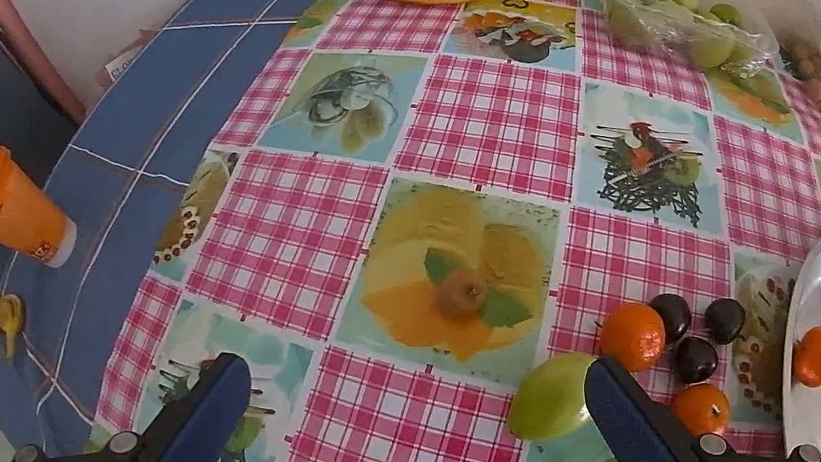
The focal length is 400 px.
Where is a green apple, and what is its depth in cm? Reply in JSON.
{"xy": [547, 408], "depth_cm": 16.6}
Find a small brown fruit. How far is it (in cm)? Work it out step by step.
Pixel: (464, 290)
Edge pixels: (437, 293), (487, 293)
Apparent span = 487 − 437 = 50 px
Physical span ≈ 2.6 cm
Distance from the camera = focal length × physical span / apparent span = 400 × 2.6 / 50 = 20.8 cm
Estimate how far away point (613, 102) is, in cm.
27.6
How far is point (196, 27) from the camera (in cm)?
42.7
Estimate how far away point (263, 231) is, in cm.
26.7
